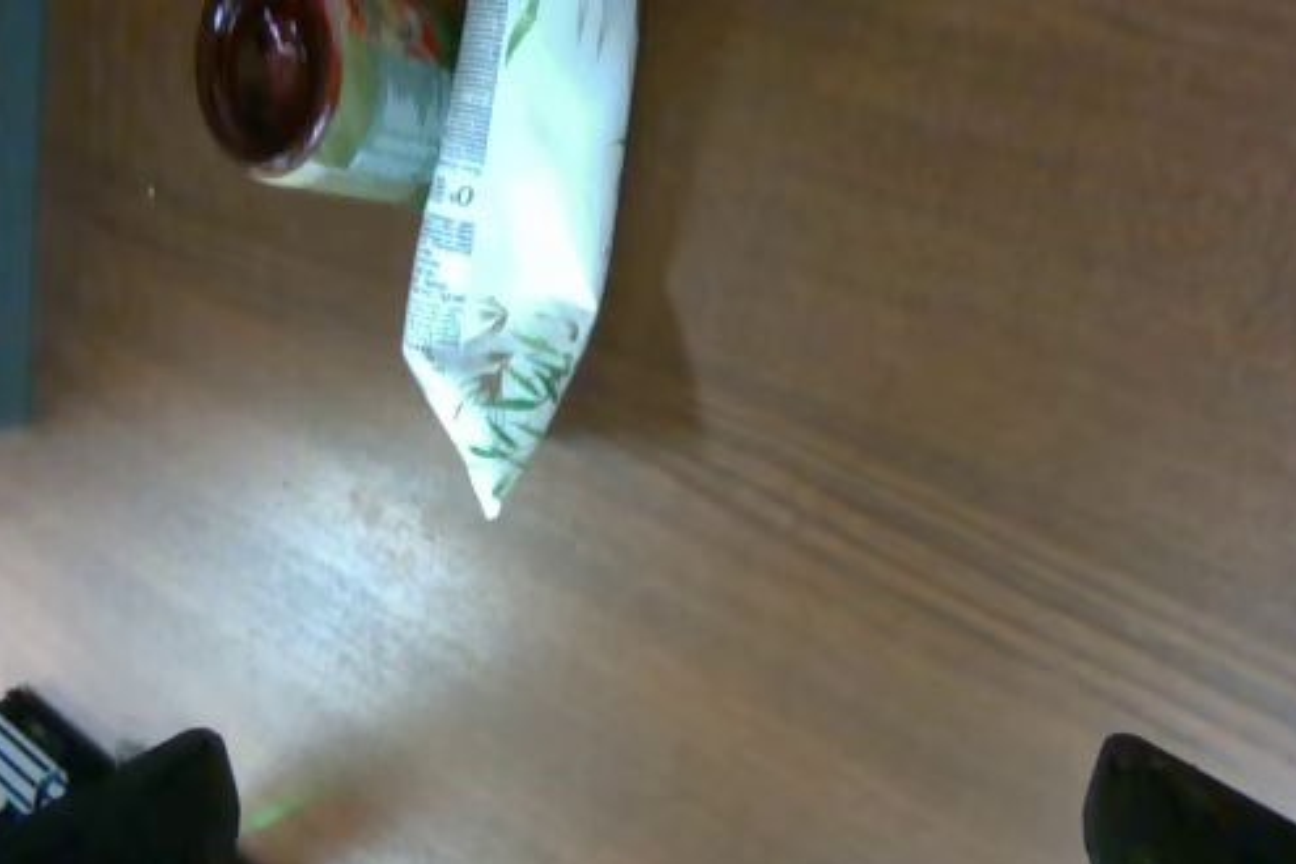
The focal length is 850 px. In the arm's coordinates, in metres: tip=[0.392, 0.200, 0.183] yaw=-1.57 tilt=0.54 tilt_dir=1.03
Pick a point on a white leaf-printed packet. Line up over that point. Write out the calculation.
White leaf-printed packet: at (522, 205)
Going straight down, the gripper lands at: (937, 497)
Offset right in the image ≈ -0.125 m
Offset up in the image ≈ 0.088 m
Image right, in the arm's axes = (cos(yaw), sin(yaw)) = (cos(-1.57), sin(-1.57)) = (0.001, -1.000)
Image up, in the arm's axes = (-sin(yaw), cos(yaw)) = (1.000, 0.001)
Move = offset right · image right + offset up · image up = -0.125 · (0.001, -1.000) + 0.088 · (1.000, 0.001) = (0.088, 0.125) m
Target = tip + move = (0.392, 0.200) + (0.088, 0.125) = (0.480, 0.325) m
Length of the move = √(0.088² + 0.125²) = 0.153 m
Lined up before moving (within 0.02 m)? 0.153 ≥ 0.02, so no
